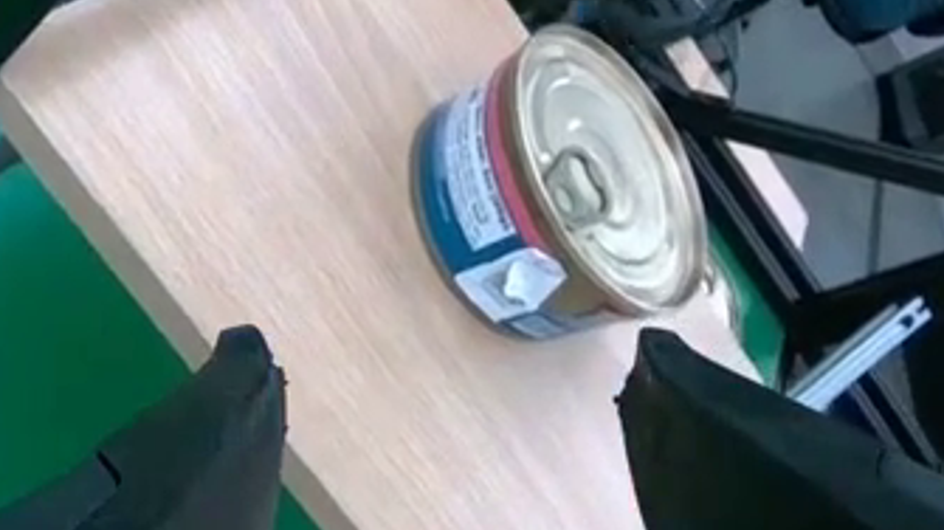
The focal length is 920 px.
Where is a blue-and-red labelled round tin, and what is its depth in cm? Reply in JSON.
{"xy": [556, 184], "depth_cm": 23.7}
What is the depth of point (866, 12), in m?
2.003
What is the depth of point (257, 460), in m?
0.087
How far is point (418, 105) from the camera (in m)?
0.279
